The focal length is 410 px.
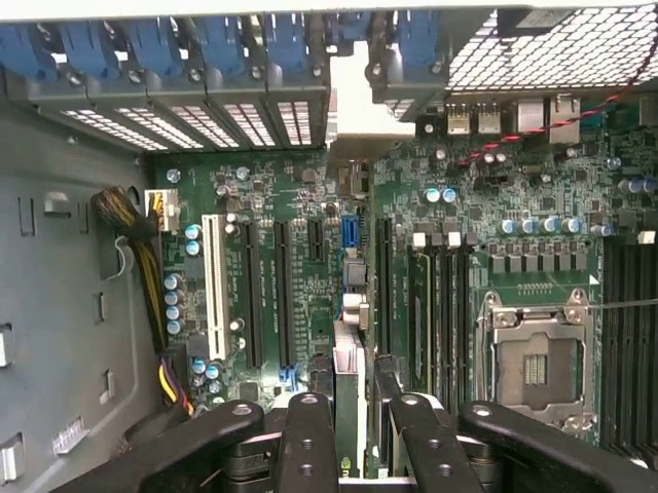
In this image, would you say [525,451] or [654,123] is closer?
[525,451]

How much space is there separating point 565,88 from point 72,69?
22.4cm

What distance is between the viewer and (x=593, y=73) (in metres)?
0.19

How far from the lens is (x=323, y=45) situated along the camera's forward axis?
13.5cm

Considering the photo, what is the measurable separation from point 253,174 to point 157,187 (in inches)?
2.30

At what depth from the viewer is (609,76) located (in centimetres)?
19.4

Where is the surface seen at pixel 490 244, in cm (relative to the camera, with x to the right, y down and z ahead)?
(10.1, -0.4, 25.1)

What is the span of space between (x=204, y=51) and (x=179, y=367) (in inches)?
6.99

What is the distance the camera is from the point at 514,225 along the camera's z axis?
249mm

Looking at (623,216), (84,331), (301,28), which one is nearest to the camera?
(301,28)

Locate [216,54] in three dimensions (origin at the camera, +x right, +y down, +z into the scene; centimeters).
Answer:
(-3.5, -6.1, 12.5)

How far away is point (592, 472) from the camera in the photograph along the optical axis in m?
0.08

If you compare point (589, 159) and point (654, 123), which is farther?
point (589, 159)

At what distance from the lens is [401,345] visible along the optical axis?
0.25 m

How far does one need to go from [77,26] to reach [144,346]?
17.3 cm

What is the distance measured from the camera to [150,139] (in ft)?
0.66

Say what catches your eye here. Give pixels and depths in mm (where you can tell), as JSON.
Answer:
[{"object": "gpu", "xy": [350, 349]}, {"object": "empty CPU socket", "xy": [535, 359], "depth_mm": 255}]

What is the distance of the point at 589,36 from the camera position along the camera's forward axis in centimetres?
14.9
